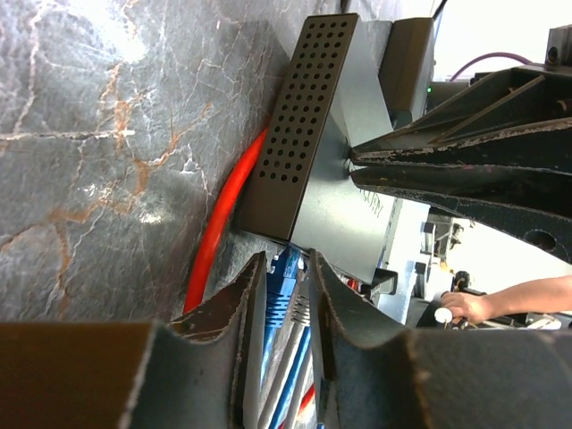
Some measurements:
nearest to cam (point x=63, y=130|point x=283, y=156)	point x=63, y=130
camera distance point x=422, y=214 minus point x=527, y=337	31.5 inches
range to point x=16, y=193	2.9 inches
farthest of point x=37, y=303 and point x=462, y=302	point x=462, y=302
